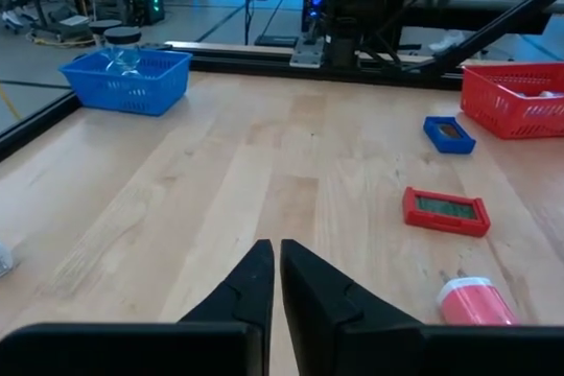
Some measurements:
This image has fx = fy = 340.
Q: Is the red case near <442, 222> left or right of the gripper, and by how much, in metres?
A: right: 0.156 m
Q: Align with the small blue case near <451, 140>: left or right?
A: right
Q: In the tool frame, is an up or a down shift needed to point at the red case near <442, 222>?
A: down
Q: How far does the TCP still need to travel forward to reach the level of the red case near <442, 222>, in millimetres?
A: approx. 159 mm
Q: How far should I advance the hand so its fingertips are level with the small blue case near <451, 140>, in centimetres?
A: approx. 27.4 cm
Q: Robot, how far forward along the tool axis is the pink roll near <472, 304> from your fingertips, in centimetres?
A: approx. 6.7 cm
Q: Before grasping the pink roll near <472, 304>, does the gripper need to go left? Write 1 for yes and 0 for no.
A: 0
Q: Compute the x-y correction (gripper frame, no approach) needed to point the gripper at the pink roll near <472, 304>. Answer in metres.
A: right: 0.126 m / down: 0.074 m
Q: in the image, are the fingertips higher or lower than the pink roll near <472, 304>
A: higher
